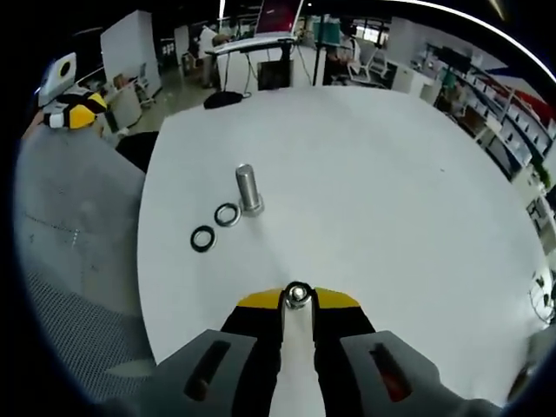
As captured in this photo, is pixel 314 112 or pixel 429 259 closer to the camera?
pixel 429 259

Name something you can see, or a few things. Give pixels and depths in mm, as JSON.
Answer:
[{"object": "small silver nut", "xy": [297, 295], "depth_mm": 116}, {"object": "upright silver threaded stud", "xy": [248, 189], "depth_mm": 194}, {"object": "white table", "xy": [365, 174], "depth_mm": 281}]

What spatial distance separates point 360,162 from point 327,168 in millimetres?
67

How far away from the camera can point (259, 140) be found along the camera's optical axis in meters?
0.32

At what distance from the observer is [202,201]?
0.24m

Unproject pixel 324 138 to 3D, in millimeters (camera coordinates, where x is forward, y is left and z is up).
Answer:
(334, -63, 134)

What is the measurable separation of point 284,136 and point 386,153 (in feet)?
0.67

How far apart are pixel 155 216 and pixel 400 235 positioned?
35.1 cm

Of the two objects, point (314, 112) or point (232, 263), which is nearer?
point (232, 263)

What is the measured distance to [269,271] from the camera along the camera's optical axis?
0.19 meters

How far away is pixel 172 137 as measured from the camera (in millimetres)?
341

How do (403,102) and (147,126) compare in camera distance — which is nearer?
(403,102)

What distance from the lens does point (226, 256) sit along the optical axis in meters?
0.19

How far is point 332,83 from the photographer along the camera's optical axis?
6.853 feet

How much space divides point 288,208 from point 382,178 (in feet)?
0.55

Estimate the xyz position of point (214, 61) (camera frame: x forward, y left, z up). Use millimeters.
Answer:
(2486, 1518, 2870)

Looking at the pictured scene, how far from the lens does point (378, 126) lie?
389 mm

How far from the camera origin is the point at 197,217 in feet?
0.73
